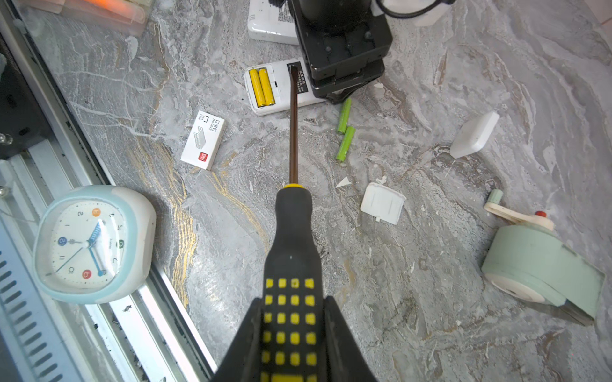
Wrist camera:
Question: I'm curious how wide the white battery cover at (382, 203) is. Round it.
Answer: 5 cm

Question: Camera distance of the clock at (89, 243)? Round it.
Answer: 20 cm

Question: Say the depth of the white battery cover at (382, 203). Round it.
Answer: 26 cm

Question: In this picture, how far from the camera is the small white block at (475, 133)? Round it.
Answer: 25 cm

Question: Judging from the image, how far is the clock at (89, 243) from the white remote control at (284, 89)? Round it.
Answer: 24 cm

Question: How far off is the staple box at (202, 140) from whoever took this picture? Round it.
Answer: 24 cm

